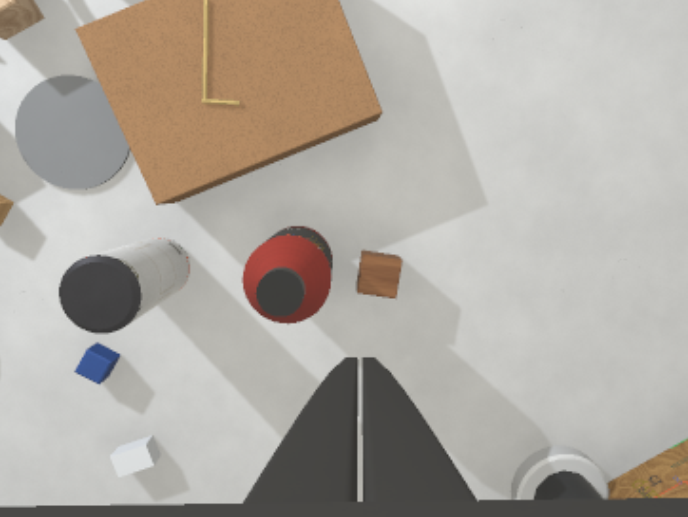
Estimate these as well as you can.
Guess how far the box near 251,61 is from the lens.
Answer: 43.2 cm
Tell me which of the bottle near 284,282 and the hex key near 204,94 is more distant from the lens.
Answer: the hex key
From the camera's point of view, how much farther is the coaster near 71,134 than the can near 122,284?
Answer: 11.4 cm
What depth would a depth sensor at the camera report for the block near 379,274?
Answer: 47.8 cm
What's the as-the-crow-flies distance from point 97,46 to the bottle near 284,282?
Answer: 24.0 cm
Which one is deeper in the image, point 97,56 or point 631,396?
Answer: point 631,396
What's the distance to point 86,268 from the camera position?
Answer: 37.4 cm
